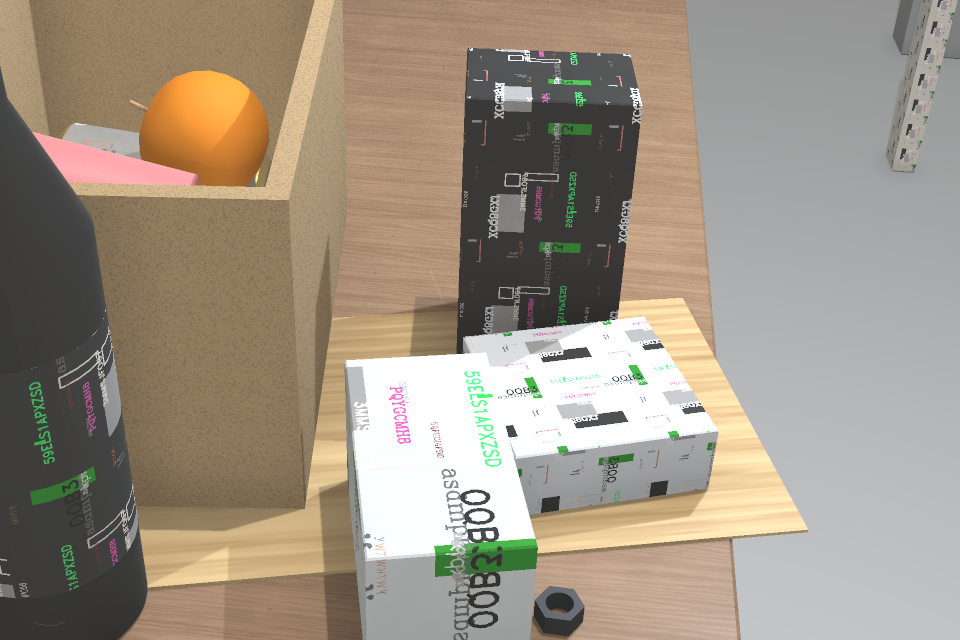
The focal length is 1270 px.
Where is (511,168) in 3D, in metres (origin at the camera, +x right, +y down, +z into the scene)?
(0.016, -0.078, 0.656)

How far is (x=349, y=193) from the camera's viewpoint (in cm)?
89.4

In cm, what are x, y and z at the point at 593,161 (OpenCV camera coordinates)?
(5.9, -8.2, 65.4)

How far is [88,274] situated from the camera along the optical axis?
1.515ft

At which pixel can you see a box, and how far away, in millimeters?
(545, 188), 663 millimeters

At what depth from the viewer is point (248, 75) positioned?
31.49 inches

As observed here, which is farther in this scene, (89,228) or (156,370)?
(156,370)

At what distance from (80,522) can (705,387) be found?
0.358 metres

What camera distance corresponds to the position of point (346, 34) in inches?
45.19

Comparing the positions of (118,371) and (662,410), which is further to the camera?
(662,410)

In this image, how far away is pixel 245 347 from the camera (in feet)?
1.852

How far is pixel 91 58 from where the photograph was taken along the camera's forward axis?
79.2cm

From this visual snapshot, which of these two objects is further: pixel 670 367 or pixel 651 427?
pixel 670 367

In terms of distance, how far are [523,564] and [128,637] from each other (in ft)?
0.592

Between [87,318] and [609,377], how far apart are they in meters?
0.283

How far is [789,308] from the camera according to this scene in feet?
7.352

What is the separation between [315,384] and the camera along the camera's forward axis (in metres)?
0.661

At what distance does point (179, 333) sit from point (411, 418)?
109 mm
